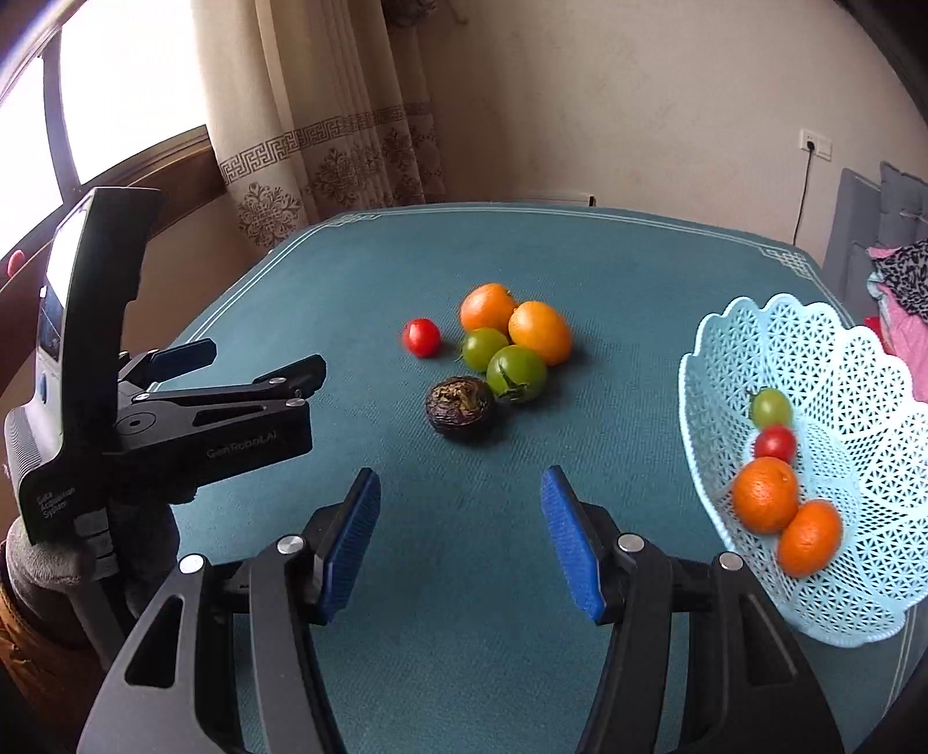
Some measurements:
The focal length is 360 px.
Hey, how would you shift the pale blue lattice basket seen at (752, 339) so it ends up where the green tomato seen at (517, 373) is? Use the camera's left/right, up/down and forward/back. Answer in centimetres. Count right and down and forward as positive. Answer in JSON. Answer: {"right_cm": -15.5, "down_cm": 2.3, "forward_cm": 2.4}
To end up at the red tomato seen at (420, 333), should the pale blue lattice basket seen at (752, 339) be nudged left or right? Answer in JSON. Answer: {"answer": "left"}
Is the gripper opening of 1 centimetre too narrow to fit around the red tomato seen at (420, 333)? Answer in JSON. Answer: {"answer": true}
